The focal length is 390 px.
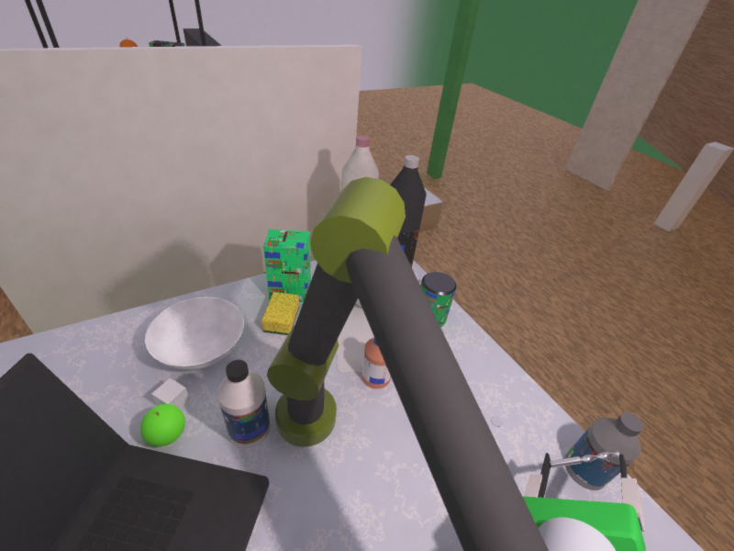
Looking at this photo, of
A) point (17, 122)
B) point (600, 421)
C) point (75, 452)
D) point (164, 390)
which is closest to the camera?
point (75, 452)

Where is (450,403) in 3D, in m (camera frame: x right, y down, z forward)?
(0.067, 0.103, 0.314)

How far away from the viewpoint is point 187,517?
541mm

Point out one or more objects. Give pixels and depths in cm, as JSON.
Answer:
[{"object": "bowl", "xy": [194, 332], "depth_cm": 79.9}, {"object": "bottle", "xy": [244, 405], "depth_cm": 55.9}, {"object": "block", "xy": [171, 394], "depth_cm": 65.3}, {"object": "can", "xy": [439, 294], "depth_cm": 79.7}]

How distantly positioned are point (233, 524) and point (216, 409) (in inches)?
7.75

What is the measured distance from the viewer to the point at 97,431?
1.842ft

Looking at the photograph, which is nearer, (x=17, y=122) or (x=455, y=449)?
(x=455, y=449)

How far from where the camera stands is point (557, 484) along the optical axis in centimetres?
62.9

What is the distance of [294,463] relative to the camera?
620 millimetres

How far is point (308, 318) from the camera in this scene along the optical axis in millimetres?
473

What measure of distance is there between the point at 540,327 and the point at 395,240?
6.578 feet

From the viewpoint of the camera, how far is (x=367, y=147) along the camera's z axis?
34.40 inches

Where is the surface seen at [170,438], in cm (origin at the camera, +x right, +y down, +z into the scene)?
(-30.4, 25.2, 60.0)

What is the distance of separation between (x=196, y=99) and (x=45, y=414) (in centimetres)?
72.3

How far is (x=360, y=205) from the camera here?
367 millimetres

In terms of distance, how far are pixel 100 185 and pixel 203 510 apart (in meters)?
0.771

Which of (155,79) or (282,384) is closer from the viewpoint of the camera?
(282,384)

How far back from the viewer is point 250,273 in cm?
129.6
